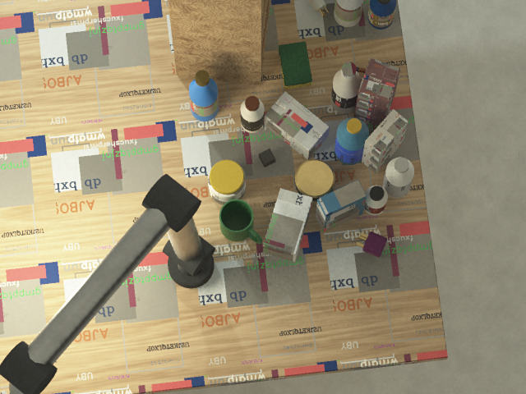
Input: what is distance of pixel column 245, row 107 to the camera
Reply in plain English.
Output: Somewhere near 4.62 m.
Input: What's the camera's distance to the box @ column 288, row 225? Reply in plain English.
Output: It's about 4.61 m away.
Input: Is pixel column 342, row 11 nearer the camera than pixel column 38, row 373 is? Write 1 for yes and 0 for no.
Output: 0
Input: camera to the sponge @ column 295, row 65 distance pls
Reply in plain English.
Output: 4.74 m, roughly.
